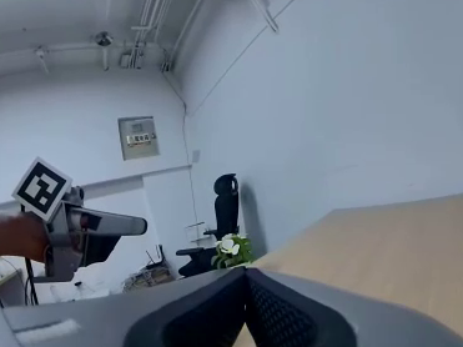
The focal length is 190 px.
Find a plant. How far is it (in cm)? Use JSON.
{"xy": [233, 251], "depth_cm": 49.1}
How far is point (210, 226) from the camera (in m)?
2.39
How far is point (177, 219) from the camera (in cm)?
224.3
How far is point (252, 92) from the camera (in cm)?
139.9
